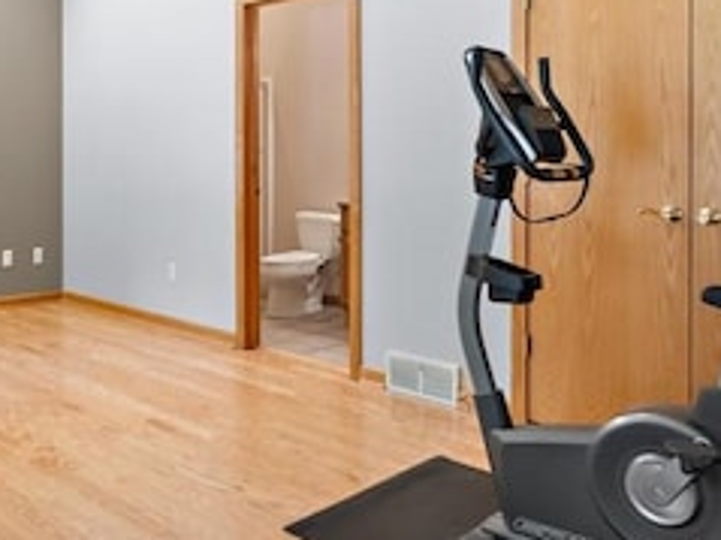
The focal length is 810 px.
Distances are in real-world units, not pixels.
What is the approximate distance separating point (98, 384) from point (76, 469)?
1.04 metres

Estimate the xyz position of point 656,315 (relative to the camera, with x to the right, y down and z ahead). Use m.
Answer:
(1.02, 0.14, 3.31)

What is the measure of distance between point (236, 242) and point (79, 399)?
1.39 meters

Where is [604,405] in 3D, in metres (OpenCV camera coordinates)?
(0.87, 0.49, 3.46)

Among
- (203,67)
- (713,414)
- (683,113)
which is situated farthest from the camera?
(203,67)

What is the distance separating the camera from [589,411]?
3.49 metres

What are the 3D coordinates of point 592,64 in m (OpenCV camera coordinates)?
(0.85, -0.80, 3.32)

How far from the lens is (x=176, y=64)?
4.84 metres

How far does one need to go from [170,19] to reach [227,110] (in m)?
0.79

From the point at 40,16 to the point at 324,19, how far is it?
2235mm

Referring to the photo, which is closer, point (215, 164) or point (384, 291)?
point (384, 291)

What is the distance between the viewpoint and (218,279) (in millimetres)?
4770

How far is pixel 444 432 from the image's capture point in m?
3.52

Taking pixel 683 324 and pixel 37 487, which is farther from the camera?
pixel 683 324

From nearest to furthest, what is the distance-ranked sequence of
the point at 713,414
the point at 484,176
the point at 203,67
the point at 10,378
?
the point at 713,414 → the point at 484,176 → the point at 10,378 → the point at 203,67

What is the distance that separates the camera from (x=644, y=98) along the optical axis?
324 centimetres

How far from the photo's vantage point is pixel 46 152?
18.4 ft

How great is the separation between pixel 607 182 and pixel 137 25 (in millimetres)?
3169

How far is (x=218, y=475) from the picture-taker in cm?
290

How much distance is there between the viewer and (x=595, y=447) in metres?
2.29

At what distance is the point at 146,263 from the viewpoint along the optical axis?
5.21m

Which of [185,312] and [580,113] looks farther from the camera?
[185,312]

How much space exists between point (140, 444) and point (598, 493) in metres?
1.64
